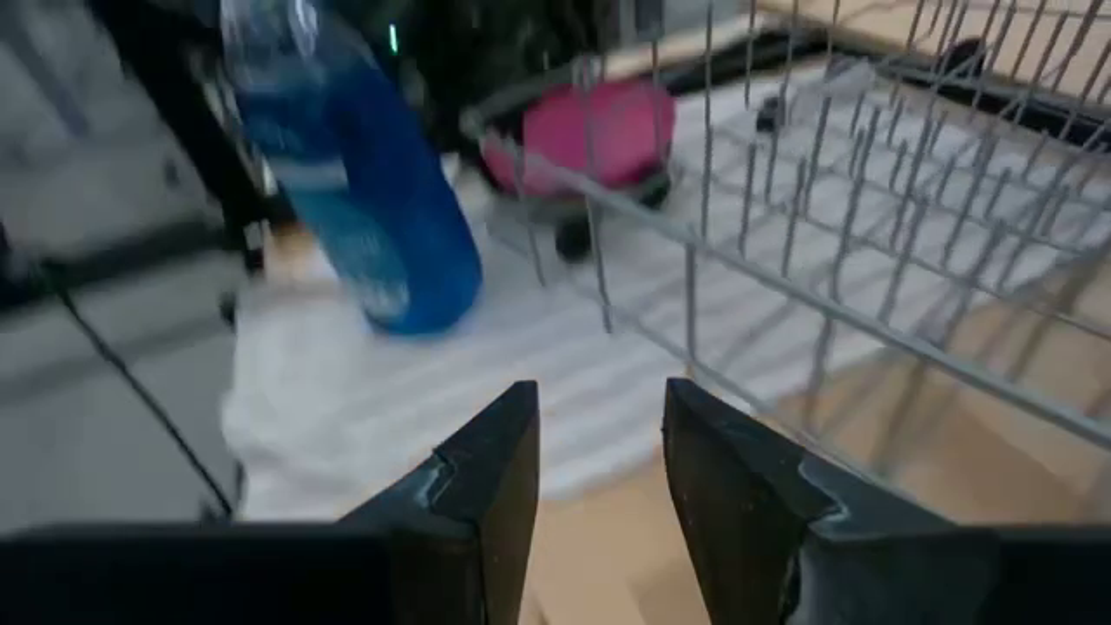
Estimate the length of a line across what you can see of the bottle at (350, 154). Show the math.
Physical size: about 9.9 cm
Edges: (288, 194), (414, 114)
Size in the image = sqrt((414 - 288)^2 + (194 - 114)^2) = 149 px
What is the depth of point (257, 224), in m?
0.582
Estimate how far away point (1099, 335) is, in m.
0.349
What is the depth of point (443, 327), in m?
0.439
